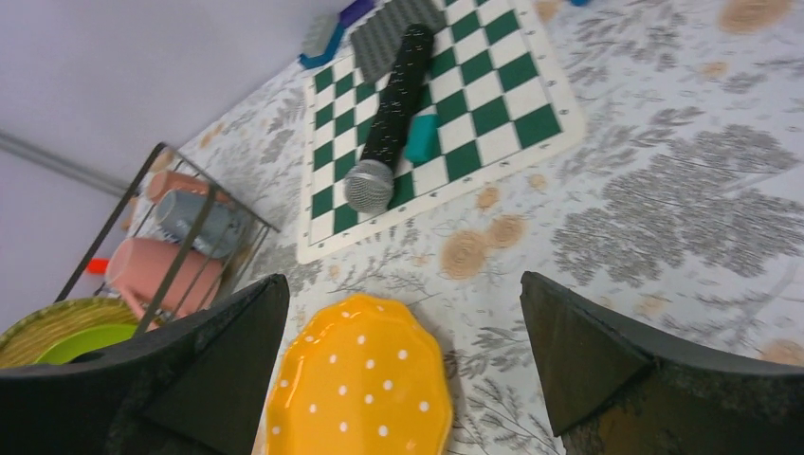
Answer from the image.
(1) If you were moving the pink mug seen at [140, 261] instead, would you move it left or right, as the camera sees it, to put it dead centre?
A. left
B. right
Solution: B
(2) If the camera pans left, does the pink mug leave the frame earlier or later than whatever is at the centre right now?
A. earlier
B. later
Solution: B
